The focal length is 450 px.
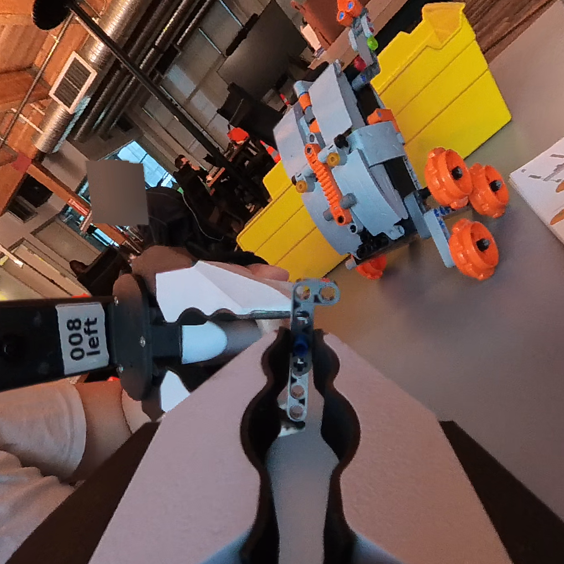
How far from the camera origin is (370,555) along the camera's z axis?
60mm

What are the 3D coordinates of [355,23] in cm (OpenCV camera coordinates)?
(5.2, -16.6, 34.2)

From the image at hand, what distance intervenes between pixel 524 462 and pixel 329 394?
12.4 centimetres

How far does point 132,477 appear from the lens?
0.08m

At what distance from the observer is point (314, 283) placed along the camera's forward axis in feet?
0.46

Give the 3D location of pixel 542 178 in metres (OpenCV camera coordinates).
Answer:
(0.180, -0.066, 0.318)

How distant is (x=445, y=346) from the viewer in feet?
0.88

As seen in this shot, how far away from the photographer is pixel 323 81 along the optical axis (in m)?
0.31

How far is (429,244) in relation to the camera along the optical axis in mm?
382

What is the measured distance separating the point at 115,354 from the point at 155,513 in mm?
224

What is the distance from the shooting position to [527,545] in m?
0.06

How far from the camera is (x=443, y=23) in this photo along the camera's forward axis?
492mm

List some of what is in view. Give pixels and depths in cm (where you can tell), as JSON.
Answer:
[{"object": "yellow bin", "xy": [444, 89], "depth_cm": 42.4}, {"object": "grey table", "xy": [495, 360], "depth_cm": 22.9}, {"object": "grey holed L-shaped beam", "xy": [300, 380]}]
